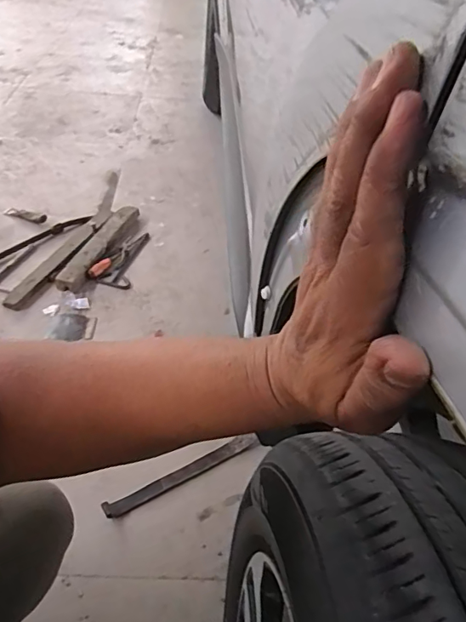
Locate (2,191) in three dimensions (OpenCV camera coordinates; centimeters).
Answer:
(-78.8, -39.9, 173.9)

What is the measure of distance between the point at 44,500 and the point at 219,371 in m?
0.448

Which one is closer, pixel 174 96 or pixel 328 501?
pixel 328 501

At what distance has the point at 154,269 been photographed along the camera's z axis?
1.517 m

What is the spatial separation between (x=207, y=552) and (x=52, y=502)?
376 mm

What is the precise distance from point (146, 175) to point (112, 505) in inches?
53.04

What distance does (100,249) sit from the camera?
149.5 cm

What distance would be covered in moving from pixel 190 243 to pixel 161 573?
1.028 meters

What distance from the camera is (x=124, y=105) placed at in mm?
2481

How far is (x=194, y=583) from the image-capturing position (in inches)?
32.25

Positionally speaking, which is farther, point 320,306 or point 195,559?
point 195,559

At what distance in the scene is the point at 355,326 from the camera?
214 millimetres

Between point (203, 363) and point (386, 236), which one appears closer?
point (386, 236)

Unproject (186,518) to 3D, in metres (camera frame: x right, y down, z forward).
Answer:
(-0.089, 0.400, 0.918)

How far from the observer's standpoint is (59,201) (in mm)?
1714

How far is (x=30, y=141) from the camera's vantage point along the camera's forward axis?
205.2cm

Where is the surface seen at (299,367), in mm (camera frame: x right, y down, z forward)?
(33, 29, 251)

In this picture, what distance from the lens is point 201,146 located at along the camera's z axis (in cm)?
208.6

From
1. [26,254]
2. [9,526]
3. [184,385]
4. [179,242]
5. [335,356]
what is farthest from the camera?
[179,242]

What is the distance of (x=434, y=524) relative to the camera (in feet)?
0.954

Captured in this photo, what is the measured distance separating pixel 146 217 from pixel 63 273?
0.427 m

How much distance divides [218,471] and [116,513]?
0.733ft

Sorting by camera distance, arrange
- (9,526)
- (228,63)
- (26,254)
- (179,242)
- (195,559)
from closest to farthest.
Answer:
(9,526)
(195,559)
(26,254)
(179,242)
(228,63)
